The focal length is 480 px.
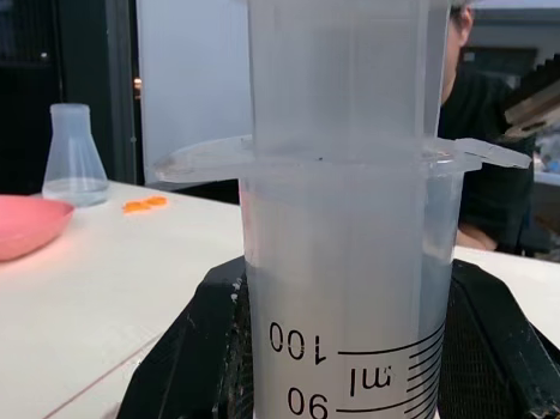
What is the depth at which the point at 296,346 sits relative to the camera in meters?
0.074

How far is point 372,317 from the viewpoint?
0.228ft

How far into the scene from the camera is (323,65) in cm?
6.7

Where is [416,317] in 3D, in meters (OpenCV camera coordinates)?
(0.021, 0.017, 0.072)

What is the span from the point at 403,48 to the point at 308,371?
0.051 m

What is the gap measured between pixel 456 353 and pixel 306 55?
5.2 cm

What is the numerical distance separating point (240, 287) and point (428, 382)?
0.117ft

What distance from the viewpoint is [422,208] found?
2.71 inches

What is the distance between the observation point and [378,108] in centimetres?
6.7

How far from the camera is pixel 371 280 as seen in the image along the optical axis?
2.70 inches

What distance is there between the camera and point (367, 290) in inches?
2.71

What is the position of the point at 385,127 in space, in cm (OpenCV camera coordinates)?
(1.5, -1.2, 6.8)

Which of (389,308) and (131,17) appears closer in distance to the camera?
(389,308)

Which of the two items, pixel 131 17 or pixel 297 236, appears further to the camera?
pixel 131 17

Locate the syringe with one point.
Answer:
(342, 303)

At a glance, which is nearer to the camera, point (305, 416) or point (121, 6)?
point (305, 416)

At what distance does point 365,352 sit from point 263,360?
19 millimetres

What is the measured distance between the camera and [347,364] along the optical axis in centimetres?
7.1

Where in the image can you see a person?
(498, 200)
